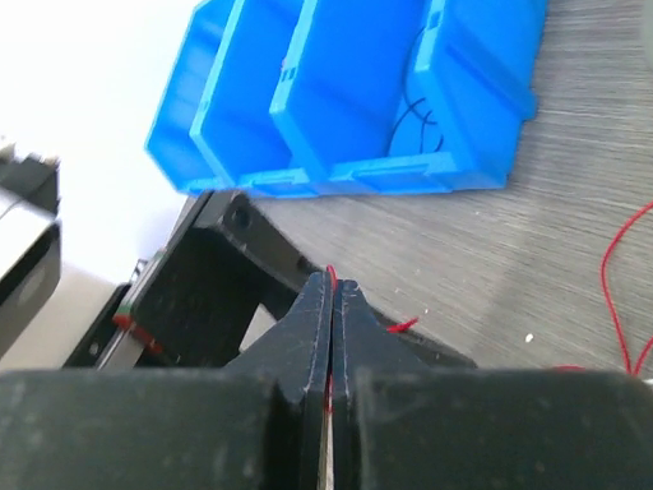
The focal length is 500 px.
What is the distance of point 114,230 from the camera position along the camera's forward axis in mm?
789

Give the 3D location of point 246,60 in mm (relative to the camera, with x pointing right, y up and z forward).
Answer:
(-83, 192, 515)

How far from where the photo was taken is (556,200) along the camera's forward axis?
0.304m

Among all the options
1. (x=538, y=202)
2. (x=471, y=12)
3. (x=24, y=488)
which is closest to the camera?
(x=24, y=488)

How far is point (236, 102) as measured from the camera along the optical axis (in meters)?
0.511

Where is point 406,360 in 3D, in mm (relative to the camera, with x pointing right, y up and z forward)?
(14, -20, 85)

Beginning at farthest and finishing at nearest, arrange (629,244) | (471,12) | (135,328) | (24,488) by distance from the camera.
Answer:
(471,12) → (629,244) → (135,328) → (24,488)

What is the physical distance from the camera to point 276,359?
0.277 feet

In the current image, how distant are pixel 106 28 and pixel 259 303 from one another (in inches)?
25.59

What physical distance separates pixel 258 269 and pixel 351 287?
2.56 inches

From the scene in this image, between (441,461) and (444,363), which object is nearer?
(441,461)

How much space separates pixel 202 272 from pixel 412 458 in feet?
0.527

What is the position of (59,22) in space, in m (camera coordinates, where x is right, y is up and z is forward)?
(-0.357, 0.298, 0.664)

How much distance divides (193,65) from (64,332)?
1.794ft

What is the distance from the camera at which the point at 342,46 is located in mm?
400

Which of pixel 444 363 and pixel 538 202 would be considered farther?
pixel 538 202

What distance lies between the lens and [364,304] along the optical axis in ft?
0.383

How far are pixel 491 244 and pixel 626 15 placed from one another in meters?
0.167

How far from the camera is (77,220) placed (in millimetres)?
756

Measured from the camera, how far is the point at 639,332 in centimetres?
24.9

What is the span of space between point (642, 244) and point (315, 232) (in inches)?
11.33

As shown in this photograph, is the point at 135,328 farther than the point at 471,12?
No

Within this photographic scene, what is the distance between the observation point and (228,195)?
0.186m
